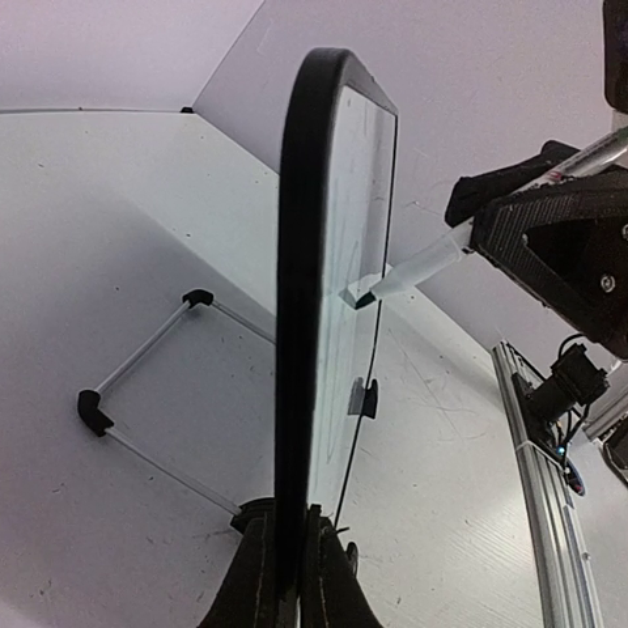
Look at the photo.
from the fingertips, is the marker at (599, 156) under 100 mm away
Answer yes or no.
no
